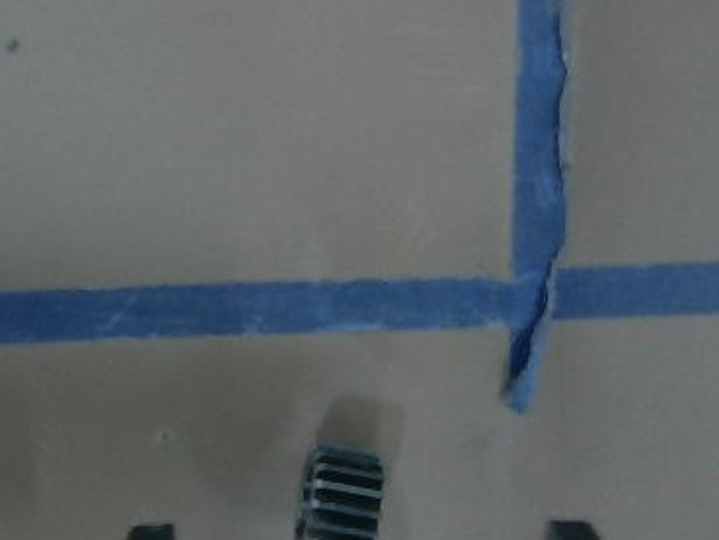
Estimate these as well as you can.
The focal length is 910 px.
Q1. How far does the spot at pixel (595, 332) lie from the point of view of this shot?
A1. around 7.0 inches

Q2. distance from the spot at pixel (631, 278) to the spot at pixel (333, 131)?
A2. around 2.5 inches

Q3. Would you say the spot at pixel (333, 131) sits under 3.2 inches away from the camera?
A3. nope

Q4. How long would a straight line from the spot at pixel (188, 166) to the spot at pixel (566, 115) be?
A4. around 2.7 inches

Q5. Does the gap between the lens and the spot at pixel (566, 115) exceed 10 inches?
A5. nope

